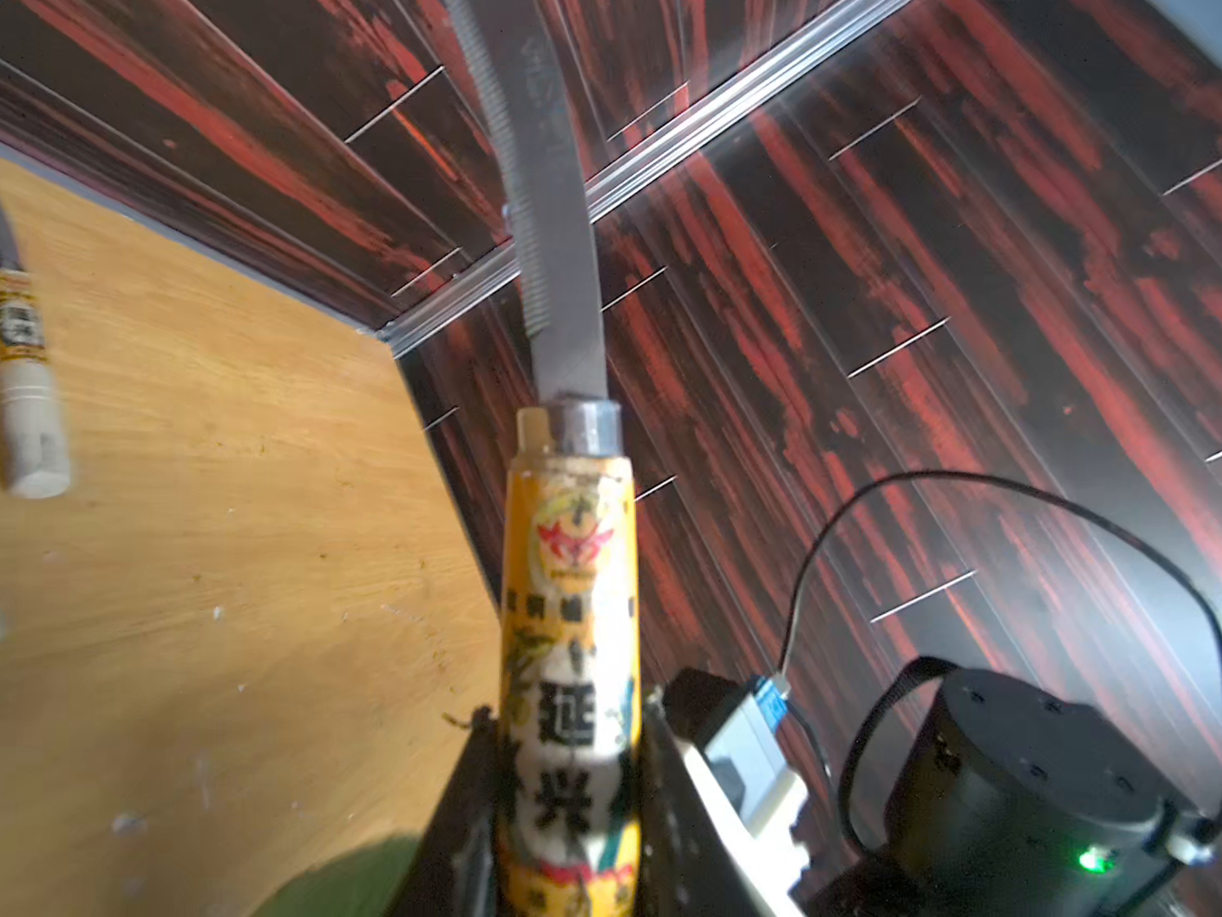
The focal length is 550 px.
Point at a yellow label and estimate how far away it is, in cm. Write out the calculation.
Location: (570, 724)
Opposite edges: (501, 686), (641, 687)
Apparent size = √((641 − 501)² + (687 − 686)²) = 140 px
Actual size ≈ 1.8 cm
Distance from the camera = focal length × actual size ÷ apparent size = 550 × 1.8 ÷ 140 = 7.1 cm
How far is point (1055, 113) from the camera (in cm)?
59.2
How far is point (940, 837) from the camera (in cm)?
17.7
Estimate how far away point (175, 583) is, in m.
0.33
